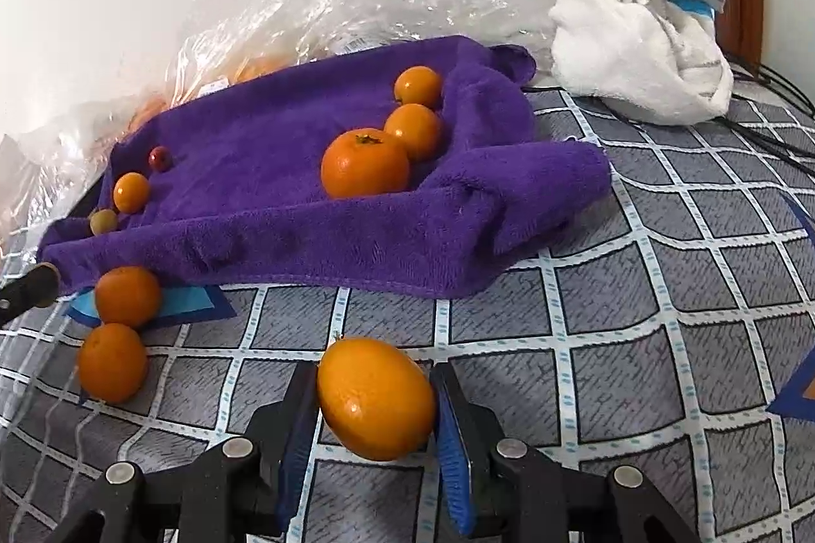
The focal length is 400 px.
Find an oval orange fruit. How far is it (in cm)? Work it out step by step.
Position in the image: (377, 398)
Endpoints: (318, 399), (435, 399)
Span in the image = 435 - 318 = 117 px
Physical span ~ 3.2 cm
Depth = focal length * physical span / span in the image = 400 * 3.2 / 117 = 10.9 cm
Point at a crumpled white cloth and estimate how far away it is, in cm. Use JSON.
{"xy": [639, 35], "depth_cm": 15.5}
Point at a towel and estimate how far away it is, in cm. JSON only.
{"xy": [271, 195], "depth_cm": 23.3}
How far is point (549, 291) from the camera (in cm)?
13.9
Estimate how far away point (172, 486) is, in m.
0.067
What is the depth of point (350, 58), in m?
0.292
